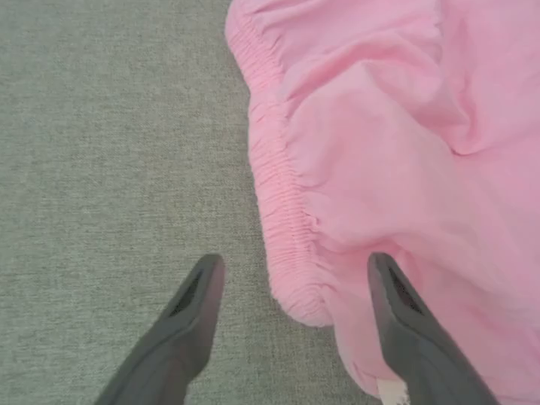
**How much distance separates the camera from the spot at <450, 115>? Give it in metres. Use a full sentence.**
The distance between the lens and the spot at <450, 115> is 0.165m.

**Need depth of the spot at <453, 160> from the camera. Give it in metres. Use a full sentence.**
The spot at <453, 160> is at a depth of 0.172m.

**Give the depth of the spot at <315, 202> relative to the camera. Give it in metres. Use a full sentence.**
From where the picture was taken, the spot at <315, 202> is about 0.142m away.

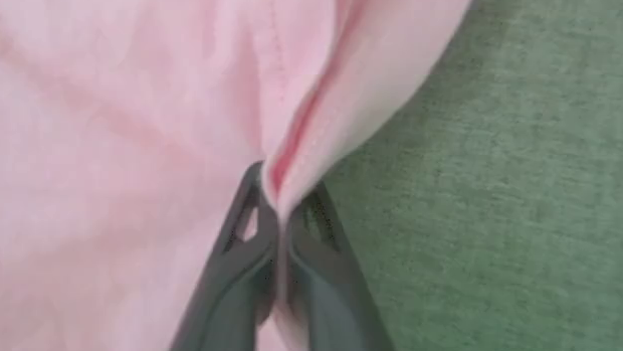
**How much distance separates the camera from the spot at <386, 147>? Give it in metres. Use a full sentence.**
The distance between the lens and the spot at <386, 147> is 0.119m.

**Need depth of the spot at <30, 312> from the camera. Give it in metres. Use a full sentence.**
The spot at <30, 312> is at a depth of 0.132m.

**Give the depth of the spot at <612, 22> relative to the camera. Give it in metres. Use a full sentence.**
From where the picture was taken, the spot at <612, 22> is about 0.112m away.

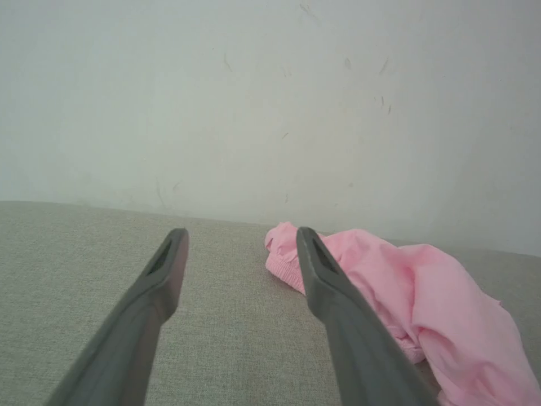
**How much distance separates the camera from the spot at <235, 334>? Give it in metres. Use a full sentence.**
The distance between the lens and the spot at <235, 334> is 0.238m.

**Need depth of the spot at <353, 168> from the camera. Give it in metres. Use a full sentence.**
The spot at <353, 168> is at a depth of 0.561m.

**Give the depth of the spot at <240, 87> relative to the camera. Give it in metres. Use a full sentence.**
From where the picture was taken, the spot at <240, 87> is about 0.472m away.

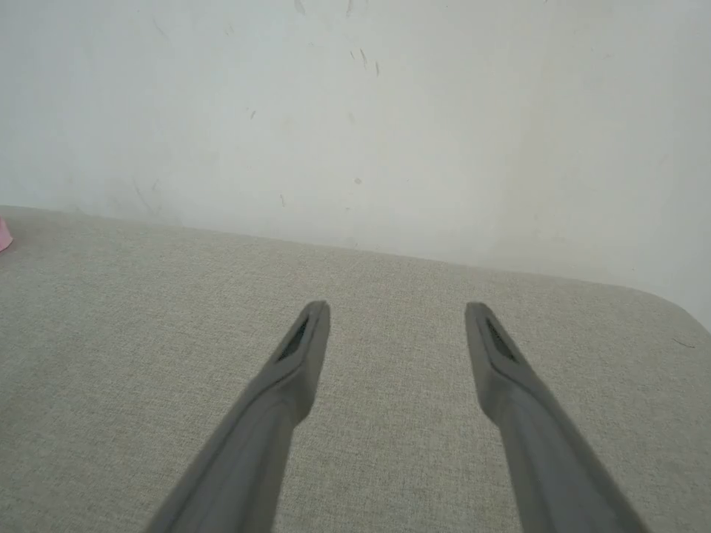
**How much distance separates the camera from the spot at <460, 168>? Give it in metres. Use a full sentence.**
The distance between the lens and the spot at <460, 168> is 0.493m.

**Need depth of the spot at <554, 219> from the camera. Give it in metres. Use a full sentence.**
The spot at <554, 219> is at a depth of 0.498m.

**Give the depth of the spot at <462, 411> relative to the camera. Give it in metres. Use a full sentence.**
From where the picture was taken, the spot at <462, 411> is about 0.253m away.

